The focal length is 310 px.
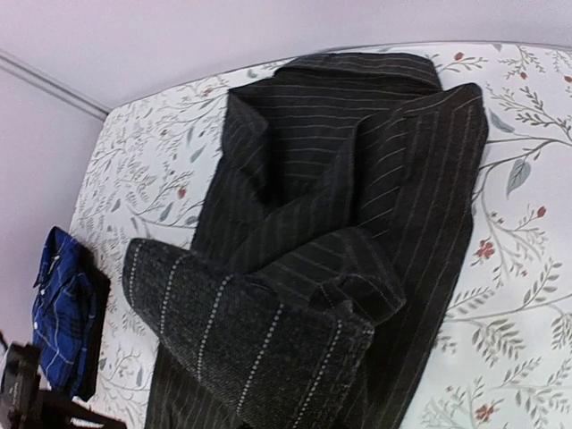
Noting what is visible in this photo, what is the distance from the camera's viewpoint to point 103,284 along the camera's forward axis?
0.387m

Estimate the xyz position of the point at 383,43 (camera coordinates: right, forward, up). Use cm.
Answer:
(10.2, 27.6, 17.9)

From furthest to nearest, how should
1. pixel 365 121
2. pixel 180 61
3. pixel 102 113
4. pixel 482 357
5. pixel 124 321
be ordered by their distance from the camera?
pixel 102 113
pixel 180 61
pixel 124 321
pixel 365 121
pixel 482 357

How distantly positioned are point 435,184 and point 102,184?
1.778ft

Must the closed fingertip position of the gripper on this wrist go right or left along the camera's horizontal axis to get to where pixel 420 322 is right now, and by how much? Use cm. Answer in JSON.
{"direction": "right", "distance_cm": 8.7}

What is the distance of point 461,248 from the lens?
0.593 ft

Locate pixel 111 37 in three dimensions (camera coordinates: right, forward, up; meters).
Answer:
(-0.261, 0.347, 0.260)

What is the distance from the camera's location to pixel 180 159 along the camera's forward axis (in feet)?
1.229

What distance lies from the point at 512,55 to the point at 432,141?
0.126 metres

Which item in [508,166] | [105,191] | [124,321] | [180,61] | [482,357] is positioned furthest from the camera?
[105,191]

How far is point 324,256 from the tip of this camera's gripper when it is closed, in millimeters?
105

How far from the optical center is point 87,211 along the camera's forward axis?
1.673 ft

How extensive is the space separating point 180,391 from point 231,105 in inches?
11.81

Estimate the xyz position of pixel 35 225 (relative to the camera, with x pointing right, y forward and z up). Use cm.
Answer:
(-56.6, 52.1, -2.9)

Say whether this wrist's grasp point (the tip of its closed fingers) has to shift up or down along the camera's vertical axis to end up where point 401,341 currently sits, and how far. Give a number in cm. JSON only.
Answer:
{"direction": "down", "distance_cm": 3.3}

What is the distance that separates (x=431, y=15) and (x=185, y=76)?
1.200 feet

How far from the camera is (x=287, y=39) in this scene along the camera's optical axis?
0.313 metres

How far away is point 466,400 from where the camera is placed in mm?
153

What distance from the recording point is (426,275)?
0.615 ft

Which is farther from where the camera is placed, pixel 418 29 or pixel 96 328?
pixel 96 328

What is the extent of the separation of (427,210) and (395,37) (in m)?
0.192

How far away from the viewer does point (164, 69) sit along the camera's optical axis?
0.422 m

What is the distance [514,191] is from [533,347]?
10.8 cm

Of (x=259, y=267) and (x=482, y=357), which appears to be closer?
(x=482, y=357)

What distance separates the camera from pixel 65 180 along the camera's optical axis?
57.7 cm

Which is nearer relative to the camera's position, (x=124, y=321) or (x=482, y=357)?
(x=482, y=357)

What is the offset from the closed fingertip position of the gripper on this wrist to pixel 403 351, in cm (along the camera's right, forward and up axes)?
(7.5, 8.4, -4.0)
